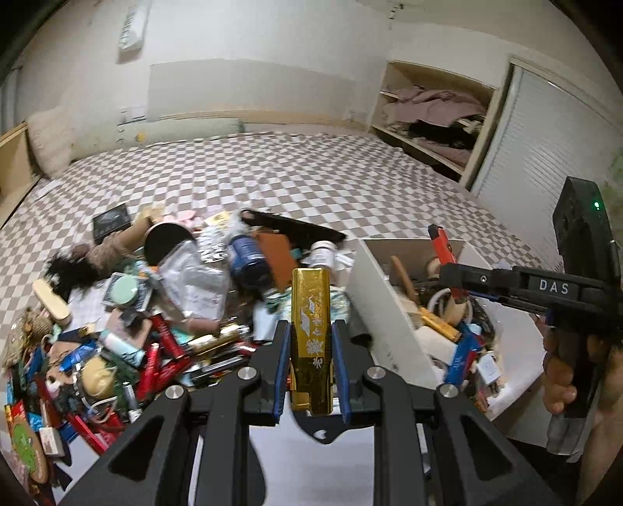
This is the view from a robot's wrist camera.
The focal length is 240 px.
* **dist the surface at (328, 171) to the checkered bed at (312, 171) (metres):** 0.065
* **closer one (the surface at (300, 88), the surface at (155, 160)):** surface at (155, 160)
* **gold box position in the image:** (312, 335)
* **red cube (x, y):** no red cube visible
